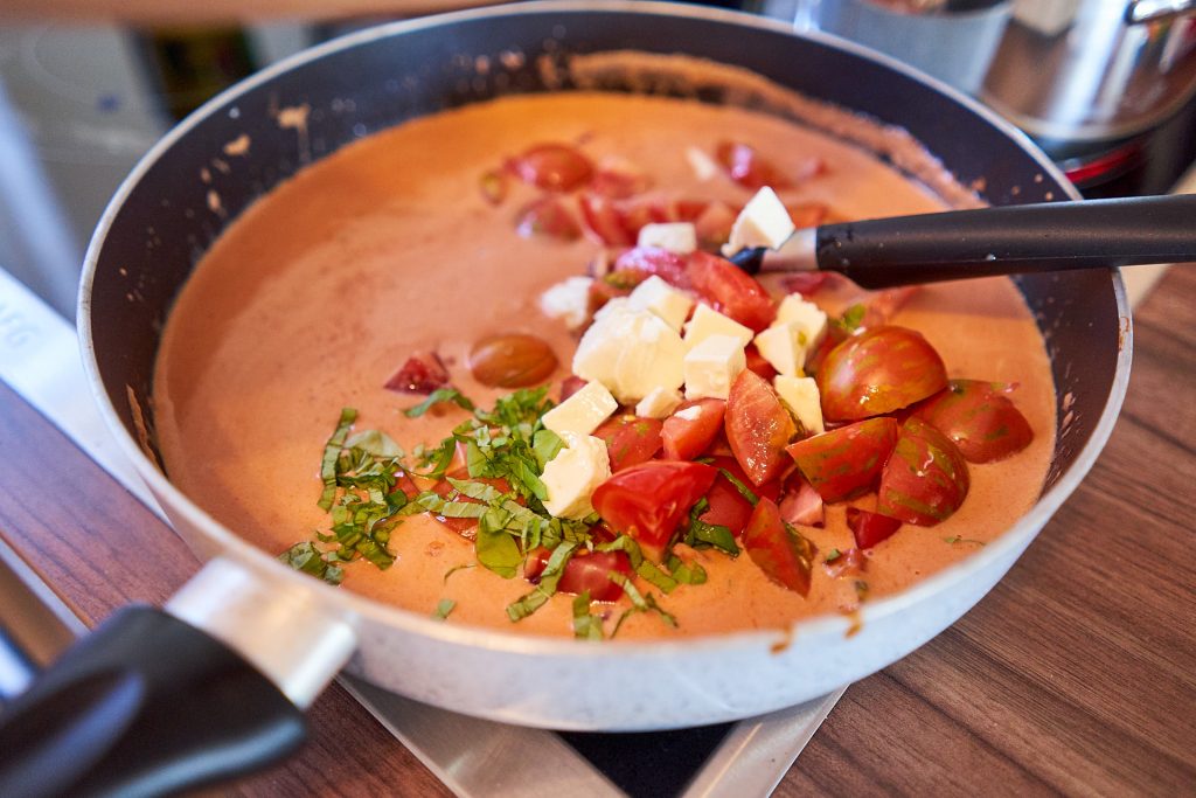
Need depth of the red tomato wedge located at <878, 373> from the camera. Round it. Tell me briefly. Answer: 14 inches.
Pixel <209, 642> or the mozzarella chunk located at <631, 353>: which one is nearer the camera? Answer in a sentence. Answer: The nearer one is pixel <209, 642>.
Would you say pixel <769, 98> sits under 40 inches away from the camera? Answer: yep
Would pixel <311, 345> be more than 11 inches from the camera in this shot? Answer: yep
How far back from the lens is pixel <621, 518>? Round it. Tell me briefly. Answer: Maybe 13 inches.
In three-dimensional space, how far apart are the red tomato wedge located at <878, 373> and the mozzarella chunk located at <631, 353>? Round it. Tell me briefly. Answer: Somewhere around 3 inches.
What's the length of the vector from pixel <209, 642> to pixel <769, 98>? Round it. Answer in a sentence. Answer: That's roughly 12 inches.
